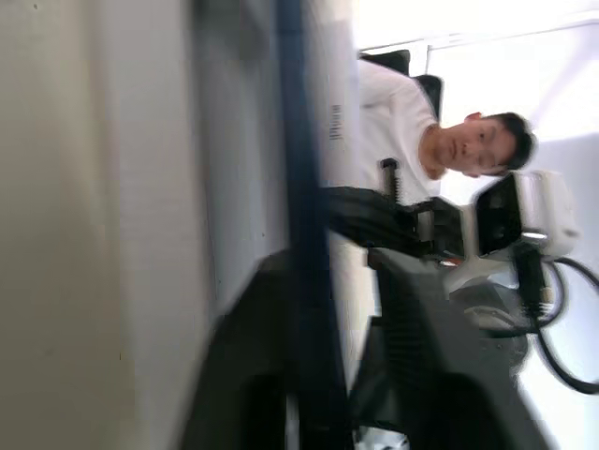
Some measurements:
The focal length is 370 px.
Input: how about pixel (73, 17), is it farther than 170 mm from the camera
Output: nope
Input: In this image, is pixel (97, 202) over 40 mm away from the camera?
Output: yep
Input: Which of the two, pixel (38, 143) or pixel (486, 195), is further from the camera?
Output: pixel (486, 195)
